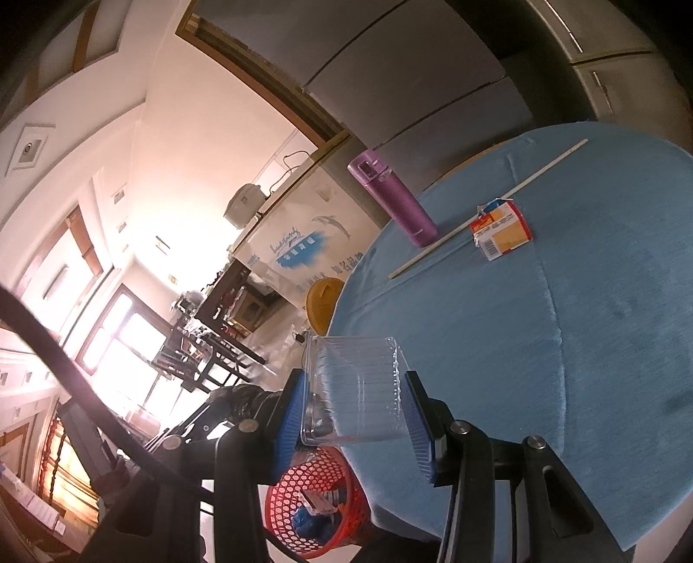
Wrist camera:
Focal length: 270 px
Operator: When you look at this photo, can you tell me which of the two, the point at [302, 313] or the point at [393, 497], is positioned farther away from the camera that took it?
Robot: point at [302, 313]
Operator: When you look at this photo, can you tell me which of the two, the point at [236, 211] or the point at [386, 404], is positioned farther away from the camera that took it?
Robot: point at [236, 211]
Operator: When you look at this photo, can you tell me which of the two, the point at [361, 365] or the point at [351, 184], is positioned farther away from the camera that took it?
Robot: point at [351, 184]
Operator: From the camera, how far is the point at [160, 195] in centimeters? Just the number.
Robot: 251.5
